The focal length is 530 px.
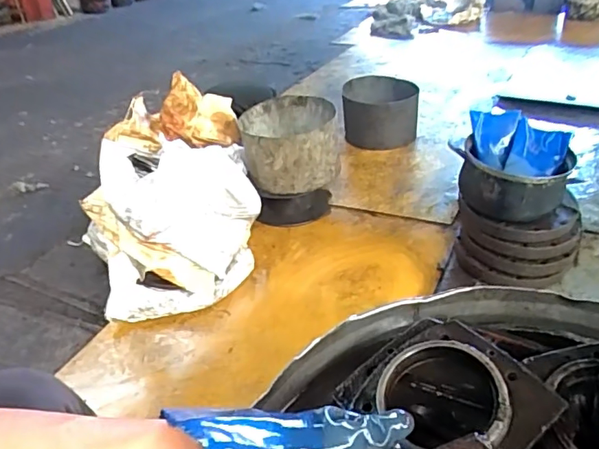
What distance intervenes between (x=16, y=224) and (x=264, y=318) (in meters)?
0.97

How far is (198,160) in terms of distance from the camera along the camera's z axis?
1470 mm

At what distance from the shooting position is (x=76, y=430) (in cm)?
36.5

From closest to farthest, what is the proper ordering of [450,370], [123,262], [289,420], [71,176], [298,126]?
[289,420] → [450,370] → [123,262] → [298,126] → [71,176]

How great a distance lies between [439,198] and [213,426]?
1.26 m

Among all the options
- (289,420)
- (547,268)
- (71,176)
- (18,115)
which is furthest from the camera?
(18,115)

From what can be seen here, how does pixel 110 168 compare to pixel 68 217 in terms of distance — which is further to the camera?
pixel 68 217

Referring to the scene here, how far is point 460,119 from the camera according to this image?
1.93 m

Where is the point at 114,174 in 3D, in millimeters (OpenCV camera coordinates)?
(-493, -133, 1405)

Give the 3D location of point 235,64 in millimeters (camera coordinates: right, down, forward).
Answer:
(-340, -854, 2822)

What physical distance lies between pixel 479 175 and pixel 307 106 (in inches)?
26.49

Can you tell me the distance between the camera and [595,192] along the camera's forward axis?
4.727ft

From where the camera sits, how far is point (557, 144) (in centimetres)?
112.8

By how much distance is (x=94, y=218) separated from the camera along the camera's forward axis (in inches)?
54.43

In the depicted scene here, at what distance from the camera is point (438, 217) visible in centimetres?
149.3

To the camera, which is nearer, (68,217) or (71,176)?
(68,217)

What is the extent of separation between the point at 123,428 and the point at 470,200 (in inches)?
37.57

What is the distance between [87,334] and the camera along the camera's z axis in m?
1.26

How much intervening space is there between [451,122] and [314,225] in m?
0.74

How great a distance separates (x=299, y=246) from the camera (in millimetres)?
1482

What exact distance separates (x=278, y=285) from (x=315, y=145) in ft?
1.25

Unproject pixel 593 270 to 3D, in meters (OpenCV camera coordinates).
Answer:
(0.666, 0.105, 1.194)

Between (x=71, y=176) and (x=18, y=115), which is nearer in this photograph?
(x=71, y=176)
